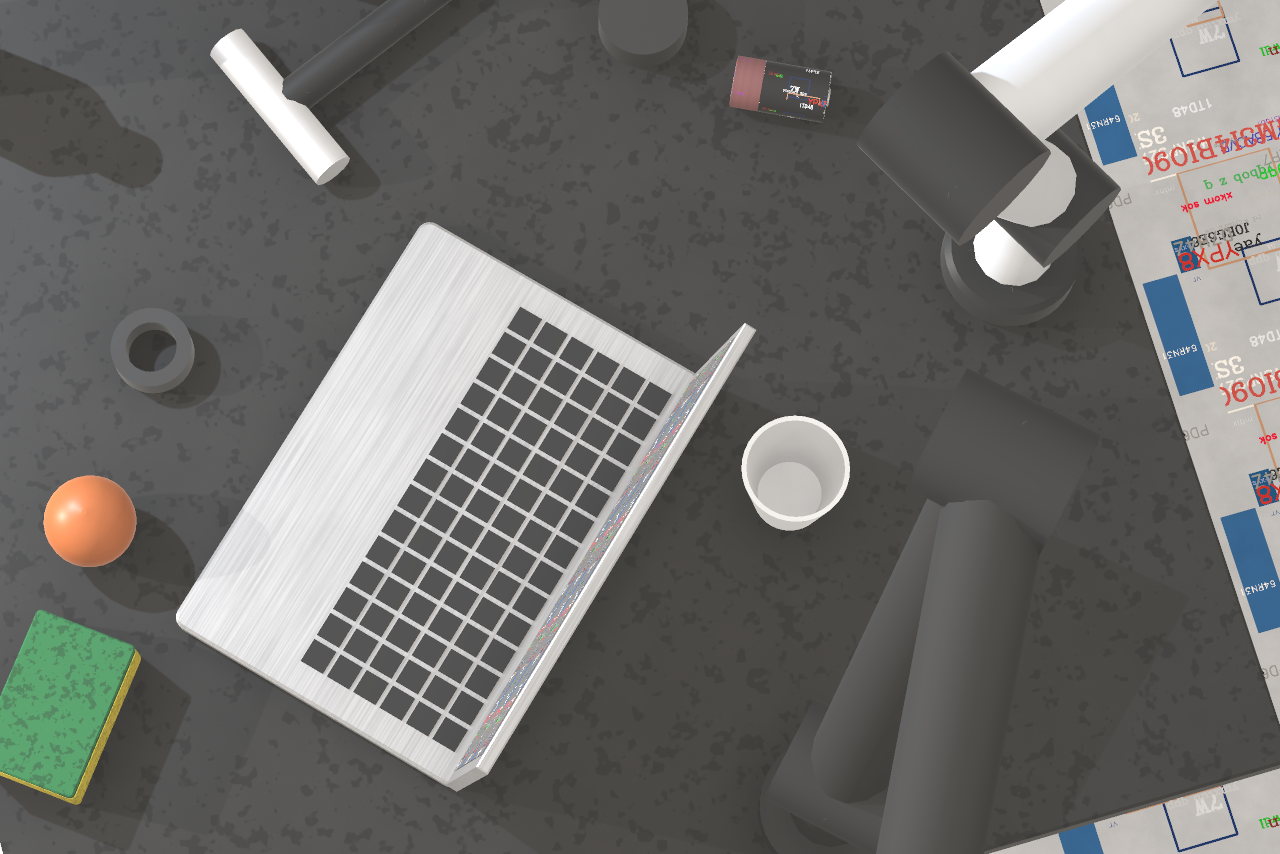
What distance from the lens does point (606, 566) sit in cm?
219.9

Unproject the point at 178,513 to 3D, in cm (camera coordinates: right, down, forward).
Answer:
(-28.9, 5.4, 239.9)

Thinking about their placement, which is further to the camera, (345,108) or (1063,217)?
(345,108)

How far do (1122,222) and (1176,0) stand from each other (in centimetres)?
134.2

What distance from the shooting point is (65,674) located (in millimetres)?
2339

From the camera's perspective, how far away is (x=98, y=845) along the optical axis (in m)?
2.353

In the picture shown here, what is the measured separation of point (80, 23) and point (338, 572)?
40.1 centimetres

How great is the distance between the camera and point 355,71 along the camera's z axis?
2450 mm

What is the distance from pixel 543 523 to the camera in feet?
7.838

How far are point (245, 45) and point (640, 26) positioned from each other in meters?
0.252

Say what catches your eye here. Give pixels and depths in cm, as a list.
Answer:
- battery (780, 89): 243.3 cm
- sponge (62, 705): 233.4 cm

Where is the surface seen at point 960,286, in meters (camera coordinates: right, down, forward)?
(0.201, -0.088, 2.406)

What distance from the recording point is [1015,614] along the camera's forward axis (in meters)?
1.824

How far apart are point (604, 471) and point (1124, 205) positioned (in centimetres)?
109.1

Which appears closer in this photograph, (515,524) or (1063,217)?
(1063,217)

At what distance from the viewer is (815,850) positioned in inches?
91.44

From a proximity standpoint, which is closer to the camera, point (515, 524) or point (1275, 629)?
point (515, 524)

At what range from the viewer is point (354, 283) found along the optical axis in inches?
95.83
